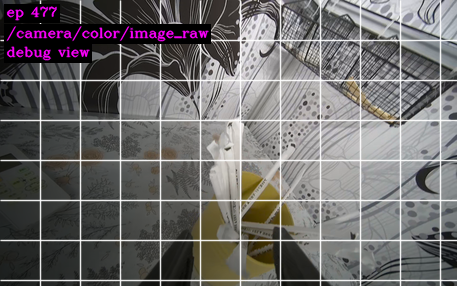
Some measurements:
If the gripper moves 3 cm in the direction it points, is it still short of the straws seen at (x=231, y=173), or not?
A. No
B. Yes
B
